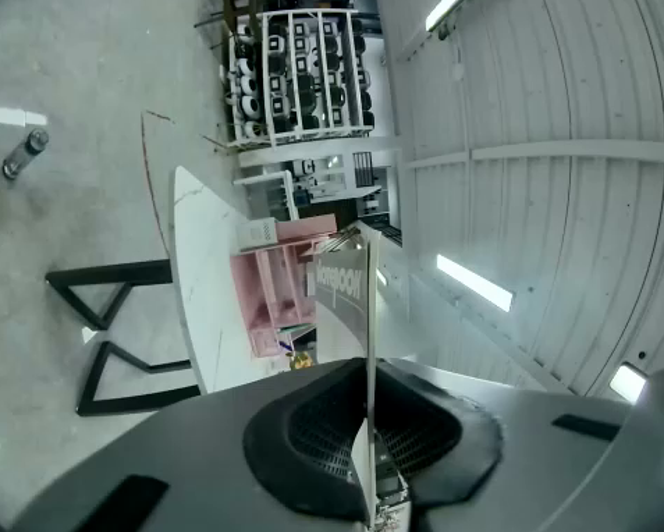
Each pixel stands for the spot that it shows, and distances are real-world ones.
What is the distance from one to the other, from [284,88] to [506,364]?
4.642m

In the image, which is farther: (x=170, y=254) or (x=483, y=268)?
(x=483, y=268)

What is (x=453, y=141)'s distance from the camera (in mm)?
2157

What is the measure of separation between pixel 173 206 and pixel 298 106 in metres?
2.934

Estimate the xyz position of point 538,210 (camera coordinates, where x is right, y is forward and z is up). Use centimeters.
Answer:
(179.8, 129.0, 47.7)

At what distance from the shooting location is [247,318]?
2.027 feet

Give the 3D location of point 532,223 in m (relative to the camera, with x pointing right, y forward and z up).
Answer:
(1.809, 1.377, 0.376)

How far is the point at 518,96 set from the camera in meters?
1.086

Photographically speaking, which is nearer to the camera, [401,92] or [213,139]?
[213,139]

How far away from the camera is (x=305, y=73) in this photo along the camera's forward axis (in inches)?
91.60

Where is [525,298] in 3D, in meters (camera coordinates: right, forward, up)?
(1.928, 1.585, -0.363)

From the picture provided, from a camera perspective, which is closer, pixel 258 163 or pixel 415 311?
pixel 258 163

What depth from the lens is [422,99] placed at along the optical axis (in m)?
2.488

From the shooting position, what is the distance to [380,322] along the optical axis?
453.3 cm

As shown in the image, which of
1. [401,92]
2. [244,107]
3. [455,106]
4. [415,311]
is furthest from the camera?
[415,311]

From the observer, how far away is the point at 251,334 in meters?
0.611

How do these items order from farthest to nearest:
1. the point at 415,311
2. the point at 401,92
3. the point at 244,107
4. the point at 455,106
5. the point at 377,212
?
the point at 377,212
the point at 415,311
the point at 401,92
the point at 244,107
the point at 455,106

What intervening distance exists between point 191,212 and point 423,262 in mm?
3853

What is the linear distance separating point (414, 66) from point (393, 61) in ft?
1.276

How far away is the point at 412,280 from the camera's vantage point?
4126 mm

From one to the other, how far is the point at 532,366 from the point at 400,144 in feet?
11.916

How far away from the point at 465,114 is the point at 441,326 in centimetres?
326.6

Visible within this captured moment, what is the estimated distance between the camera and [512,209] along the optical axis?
1571 millimetres
